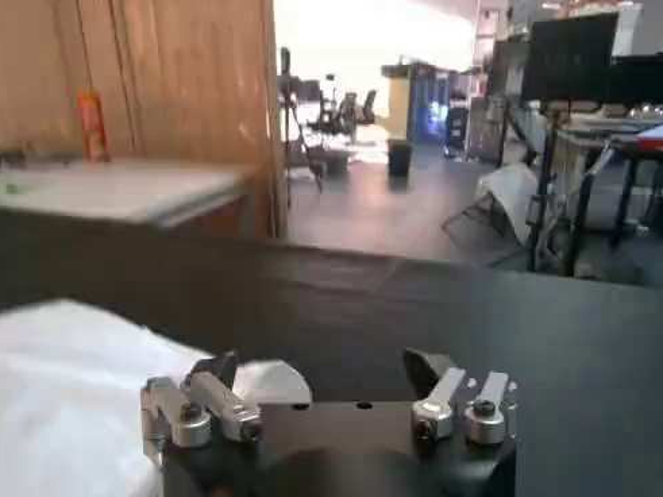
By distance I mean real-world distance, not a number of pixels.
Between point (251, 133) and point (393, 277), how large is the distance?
3.052 ft

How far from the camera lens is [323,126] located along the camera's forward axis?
6355 millimetres

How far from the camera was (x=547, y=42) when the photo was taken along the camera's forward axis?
6.412 ft

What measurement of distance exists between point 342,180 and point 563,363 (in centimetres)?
480.3

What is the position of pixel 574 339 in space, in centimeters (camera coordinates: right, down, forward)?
(21.2, 8.0, 39.5)

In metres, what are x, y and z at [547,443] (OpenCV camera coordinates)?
(0.135, 0.122, 0.282)

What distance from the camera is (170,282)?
50.7 centimetres

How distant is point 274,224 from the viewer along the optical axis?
1177 millimetres

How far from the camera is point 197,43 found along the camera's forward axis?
1.315 m

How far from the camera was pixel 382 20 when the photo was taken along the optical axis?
20.323 feet

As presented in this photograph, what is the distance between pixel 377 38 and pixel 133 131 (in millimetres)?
5548

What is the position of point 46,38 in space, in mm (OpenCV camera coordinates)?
(-996, -733, 1466)

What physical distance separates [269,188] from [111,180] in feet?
1.310

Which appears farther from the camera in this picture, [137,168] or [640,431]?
[137,168]

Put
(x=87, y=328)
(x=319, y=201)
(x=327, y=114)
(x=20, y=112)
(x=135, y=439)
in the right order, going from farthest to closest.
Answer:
(x=327, y=114)
(x=319, y=201)
(x=20, y=112)
(x=87, y=328)
(x=135, y=439)

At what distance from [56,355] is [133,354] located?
5.8 cm

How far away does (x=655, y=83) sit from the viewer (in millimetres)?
3365

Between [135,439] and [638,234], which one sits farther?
[638,234]

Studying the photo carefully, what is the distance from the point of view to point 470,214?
3702 millimetres

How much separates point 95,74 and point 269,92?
828 mm

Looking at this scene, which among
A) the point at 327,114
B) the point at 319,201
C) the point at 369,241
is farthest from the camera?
the point at 327,114

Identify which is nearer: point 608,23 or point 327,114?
point 608,23

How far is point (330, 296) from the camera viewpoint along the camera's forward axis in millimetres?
472
